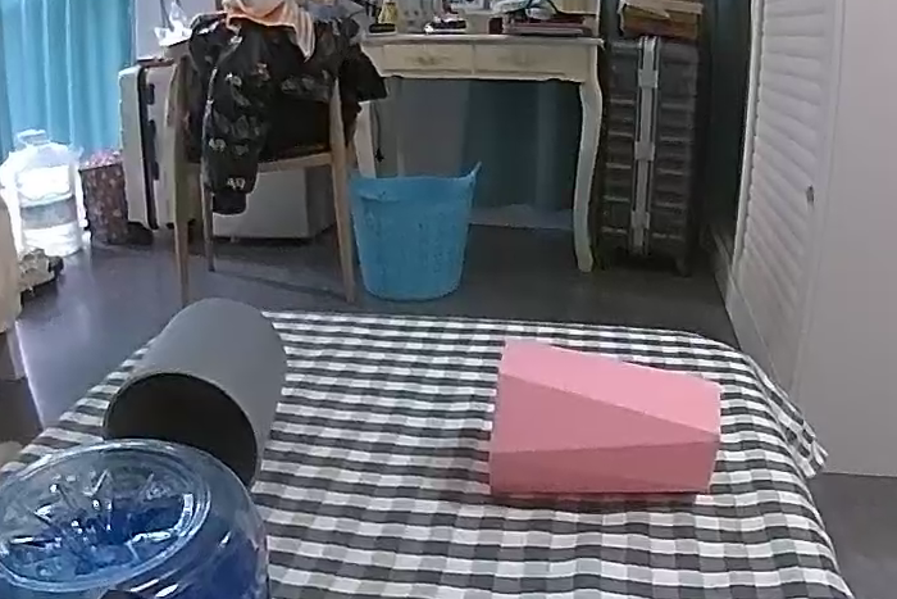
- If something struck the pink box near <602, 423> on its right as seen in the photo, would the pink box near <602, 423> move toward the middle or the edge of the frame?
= the middle
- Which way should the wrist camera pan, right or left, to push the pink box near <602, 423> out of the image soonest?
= left
